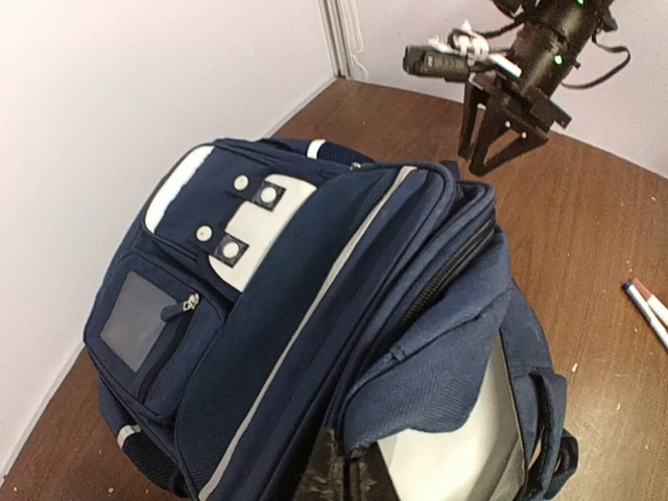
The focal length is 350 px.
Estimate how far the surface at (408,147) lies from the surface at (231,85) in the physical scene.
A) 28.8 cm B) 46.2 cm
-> A)
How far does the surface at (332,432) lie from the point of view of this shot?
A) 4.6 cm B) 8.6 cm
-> B)
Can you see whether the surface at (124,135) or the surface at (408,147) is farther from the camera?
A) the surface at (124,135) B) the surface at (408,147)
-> B)
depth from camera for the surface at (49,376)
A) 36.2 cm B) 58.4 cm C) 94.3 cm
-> A)
